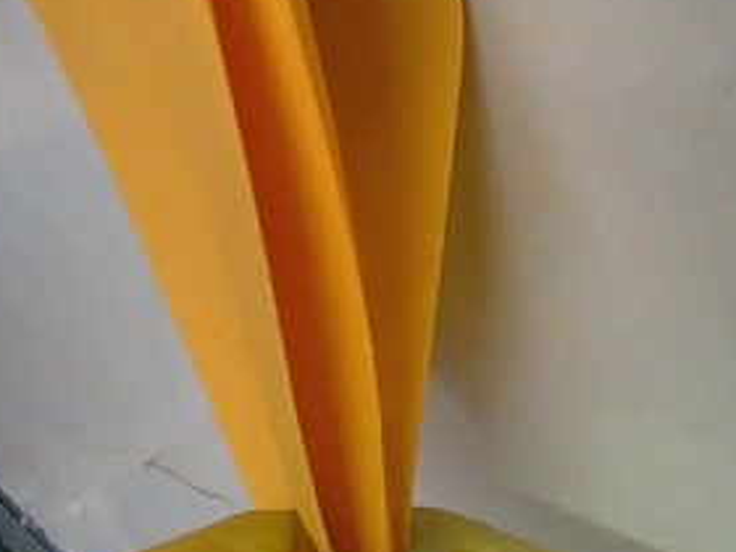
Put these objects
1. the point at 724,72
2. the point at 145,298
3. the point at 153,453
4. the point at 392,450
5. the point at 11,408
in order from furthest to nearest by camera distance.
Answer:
the point at 11,408 → the point at 153,453 → the point at 145,298 → the point at 392,450 → the point at 724,72

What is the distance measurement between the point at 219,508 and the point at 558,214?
10.2 cm

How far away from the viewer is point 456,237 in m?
0.088

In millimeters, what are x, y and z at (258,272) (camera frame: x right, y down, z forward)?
(-9, 0, 84)

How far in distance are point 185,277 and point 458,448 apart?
38 mm

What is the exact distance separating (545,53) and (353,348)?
0.027 m

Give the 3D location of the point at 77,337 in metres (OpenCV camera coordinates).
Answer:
(-0.051, 0.011, 0.182)

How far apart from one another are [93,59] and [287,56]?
0.167ft

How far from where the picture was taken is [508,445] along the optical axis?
96 mm

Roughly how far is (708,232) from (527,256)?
0.69 inches

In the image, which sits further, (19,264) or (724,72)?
(19,264)

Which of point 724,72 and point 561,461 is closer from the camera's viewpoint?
point 724,72

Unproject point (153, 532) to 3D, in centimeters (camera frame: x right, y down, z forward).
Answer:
(-4.0, 4.8, 19.7)

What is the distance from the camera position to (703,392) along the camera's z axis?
0.075 meters

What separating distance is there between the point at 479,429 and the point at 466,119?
0.032 m

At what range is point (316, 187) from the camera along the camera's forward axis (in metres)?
0.079

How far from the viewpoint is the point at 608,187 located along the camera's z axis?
7.2 centimetres

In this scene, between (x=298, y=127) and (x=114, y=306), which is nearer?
(x=298, y=127)

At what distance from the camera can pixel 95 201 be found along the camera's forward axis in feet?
0.480

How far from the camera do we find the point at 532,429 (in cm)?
9.2

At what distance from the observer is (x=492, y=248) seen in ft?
0.278

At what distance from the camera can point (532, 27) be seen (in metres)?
0.071

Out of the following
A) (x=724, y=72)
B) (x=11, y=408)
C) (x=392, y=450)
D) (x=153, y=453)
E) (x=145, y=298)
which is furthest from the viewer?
(x=11, y=408)
